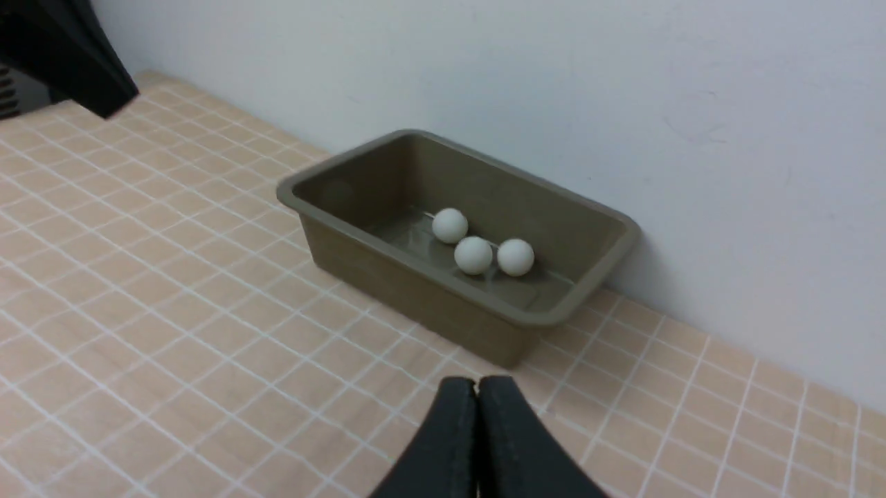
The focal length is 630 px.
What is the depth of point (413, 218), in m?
0.737
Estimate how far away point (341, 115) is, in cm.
80.3
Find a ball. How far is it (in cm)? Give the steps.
Position in the image: (472, 250)
Endpoints: (460, 268), (487, 241)
Size in pixels = √((487 - 460)² + (268 - 241)²) = 38 px
Physical size ≈ 4.0 cm
Distance = focal length · physical size / size in pixels = 630 · 4.0 / 38 = 66.3 cm
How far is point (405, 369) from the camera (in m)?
0.548
